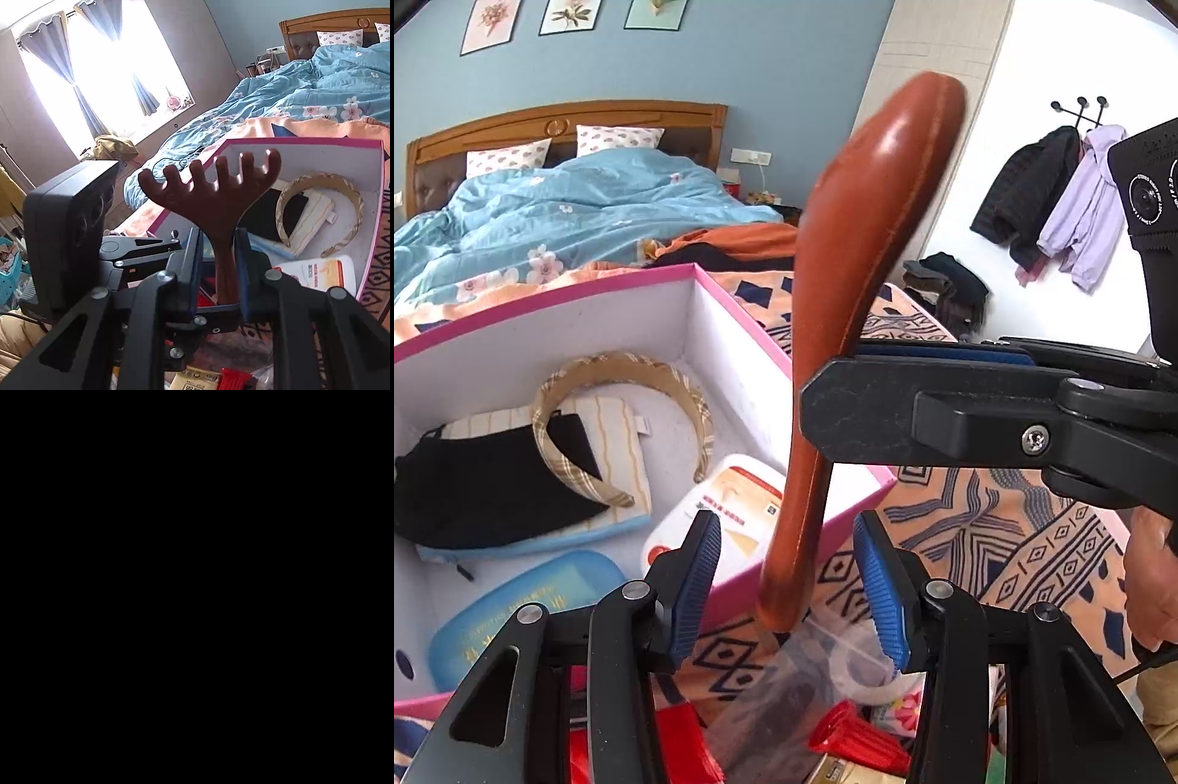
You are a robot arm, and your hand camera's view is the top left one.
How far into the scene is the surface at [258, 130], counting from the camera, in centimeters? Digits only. 60.2
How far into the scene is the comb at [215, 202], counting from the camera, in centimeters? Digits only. 11.3
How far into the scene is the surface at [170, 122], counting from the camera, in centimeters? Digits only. 232.4
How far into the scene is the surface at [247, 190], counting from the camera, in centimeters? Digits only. 11.0
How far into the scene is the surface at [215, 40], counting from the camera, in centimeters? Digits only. 222.6
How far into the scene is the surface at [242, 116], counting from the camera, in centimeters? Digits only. 105.3
